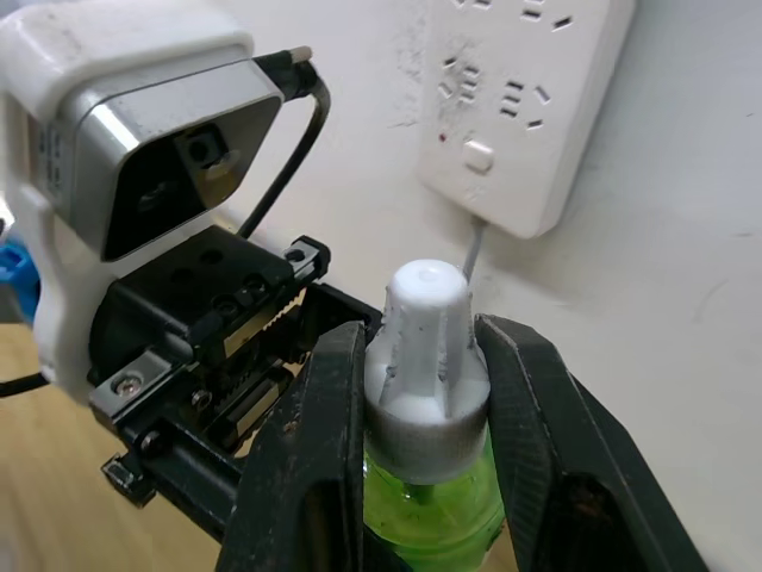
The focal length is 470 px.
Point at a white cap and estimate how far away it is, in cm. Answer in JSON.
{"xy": [426, 381], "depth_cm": 8.4}
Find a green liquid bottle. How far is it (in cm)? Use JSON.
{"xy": [443, 527], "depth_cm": 10.4}
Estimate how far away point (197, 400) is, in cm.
11.8
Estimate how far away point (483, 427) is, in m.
0.089
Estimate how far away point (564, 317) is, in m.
0.285
